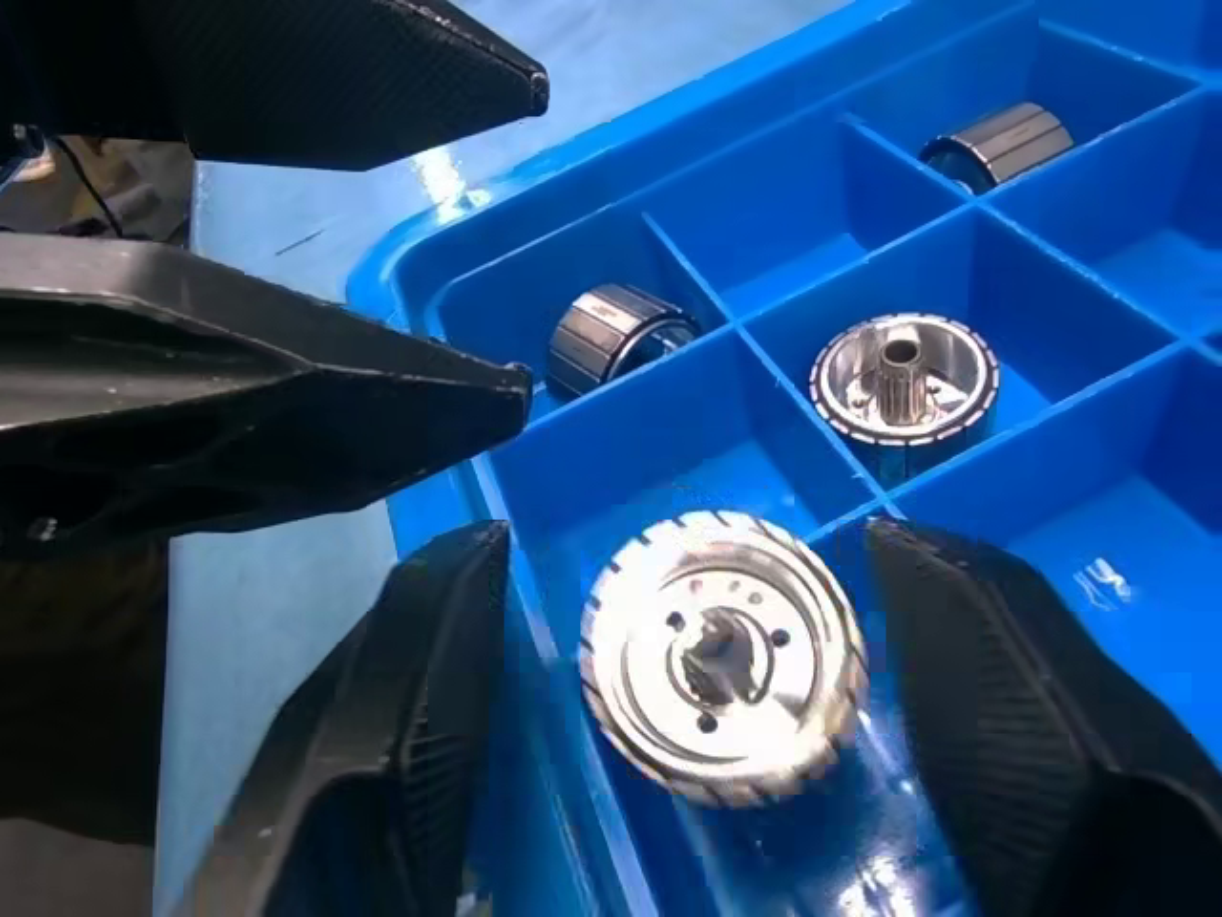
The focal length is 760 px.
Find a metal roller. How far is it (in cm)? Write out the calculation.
Position in the image: (722, 658)
Edges: (619, 554), (829, 765)
Apparent size = √((829 − 619)² + (765 − 554)²) = 298 px
Actual size ≈ 4.2 cm
Distance = focal length × actual size ÷ apparent size = 760 × 4.2 ÷ 298 = 10.7 cm
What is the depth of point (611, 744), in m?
0.105
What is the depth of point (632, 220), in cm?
18.5
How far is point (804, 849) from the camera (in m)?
0.121
